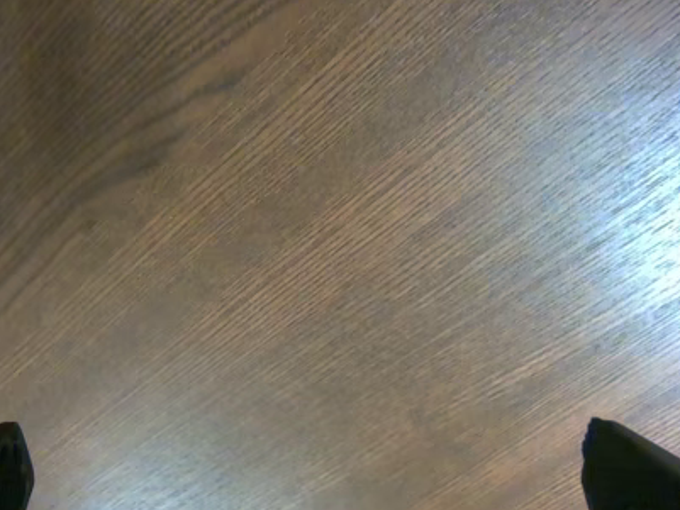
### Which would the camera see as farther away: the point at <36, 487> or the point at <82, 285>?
point at <36, 487>

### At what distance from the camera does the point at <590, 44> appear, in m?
0.216

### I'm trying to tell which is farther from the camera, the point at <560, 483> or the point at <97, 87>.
point at <560, 483>

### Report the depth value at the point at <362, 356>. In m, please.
0.264

